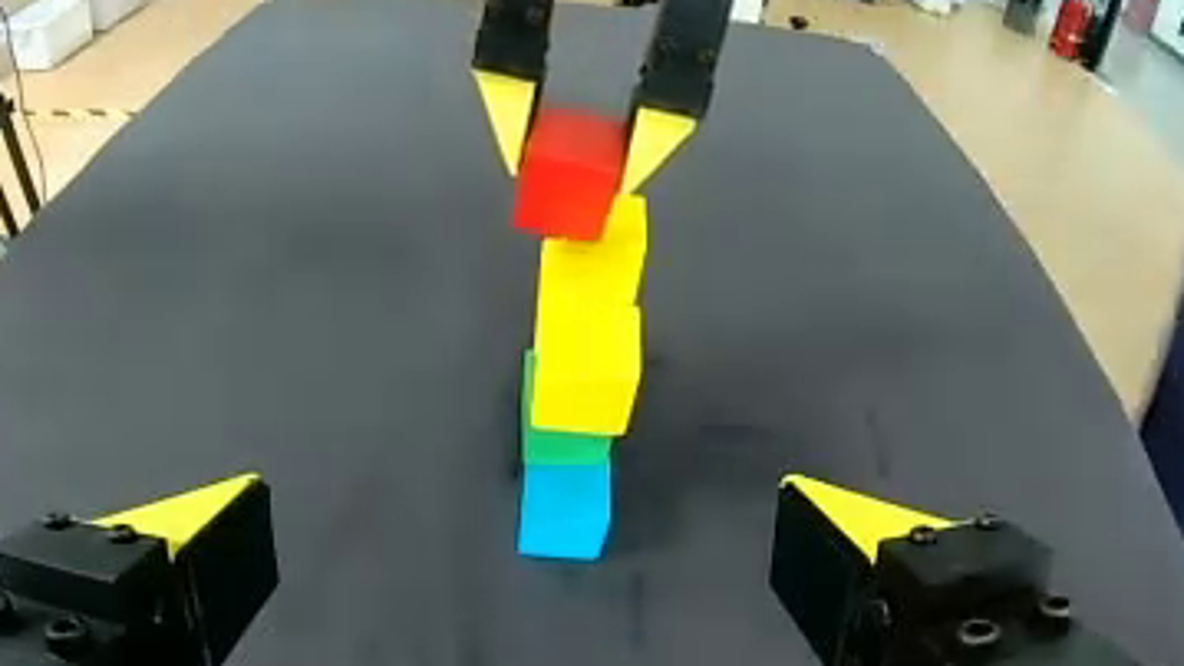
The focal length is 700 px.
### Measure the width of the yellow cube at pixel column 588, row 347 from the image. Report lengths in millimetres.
Around 31 mm across.

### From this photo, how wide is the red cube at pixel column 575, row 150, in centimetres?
My estimate is 3.1 cm.

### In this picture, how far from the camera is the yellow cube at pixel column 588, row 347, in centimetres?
Estimated at 20.3 cm.

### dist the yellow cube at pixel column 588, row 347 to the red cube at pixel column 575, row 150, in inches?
2.6 in or so.

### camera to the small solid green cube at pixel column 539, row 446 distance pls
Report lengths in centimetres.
23.1 cm.

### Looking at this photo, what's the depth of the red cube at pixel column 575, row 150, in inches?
Estimated at 8.9 in.

